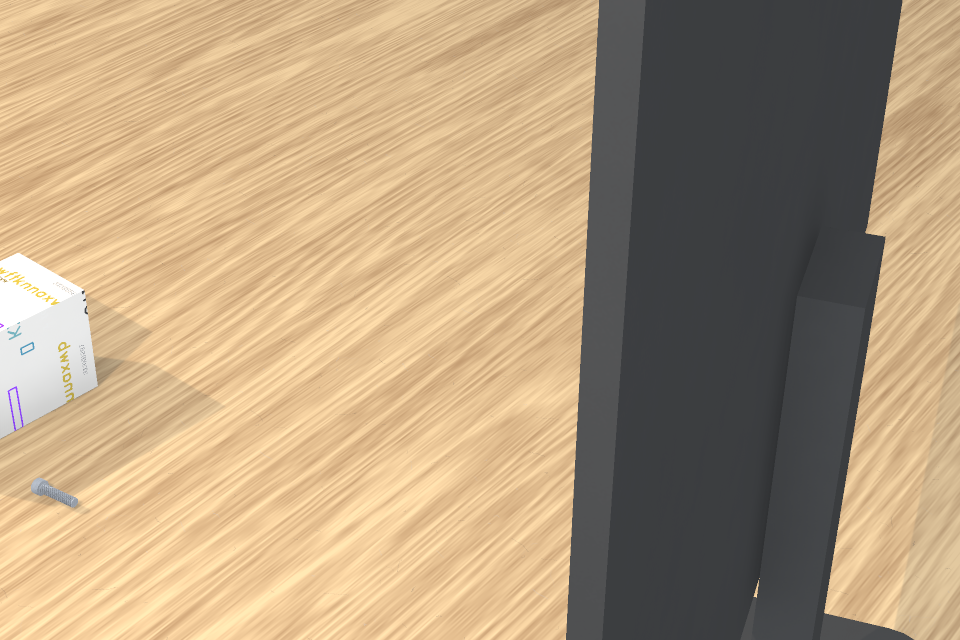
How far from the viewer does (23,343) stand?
0.99 meters

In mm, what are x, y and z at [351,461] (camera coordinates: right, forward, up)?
(-75, 991, -83)

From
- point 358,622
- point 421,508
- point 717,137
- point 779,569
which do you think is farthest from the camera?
point 421,508

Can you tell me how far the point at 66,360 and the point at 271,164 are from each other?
0.33m

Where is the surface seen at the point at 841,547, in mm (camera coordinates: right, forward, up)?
(199, 932, -125)

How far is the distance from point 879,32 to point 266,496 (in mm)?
426

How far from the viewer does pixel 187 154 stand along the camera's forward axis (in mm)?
1312

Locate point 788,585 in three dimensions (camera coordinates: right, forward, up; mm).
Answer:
(127, 696, -109)

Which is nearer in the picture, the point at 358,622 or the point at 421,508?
the point at 358,622

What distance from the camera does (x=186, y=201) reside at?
1249mm

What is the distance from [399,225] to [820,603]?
0.58 metres

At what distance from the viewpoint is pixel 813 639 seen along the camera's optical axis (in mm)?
718

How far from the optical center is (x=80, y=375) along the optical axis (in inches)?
40.78

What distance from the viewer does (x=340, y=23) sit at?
1527 mm

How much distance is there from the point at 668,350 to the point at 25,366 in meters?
0.70

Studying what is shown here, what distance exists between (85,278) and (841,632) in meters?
0.57

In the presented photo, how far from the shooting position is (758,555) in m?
0.69

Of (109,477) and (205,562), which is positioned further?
(109,477)

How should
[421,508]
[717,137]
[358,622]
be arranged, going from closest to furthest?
[717,137], [358,622], [421,508]

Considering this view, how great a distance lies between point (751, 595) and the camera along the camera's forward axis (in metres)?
0.70

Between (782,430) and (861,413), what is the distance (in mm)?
397

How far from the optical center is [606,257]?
12.28 inches

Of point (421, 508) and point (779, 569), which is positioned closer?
point (779, 569)
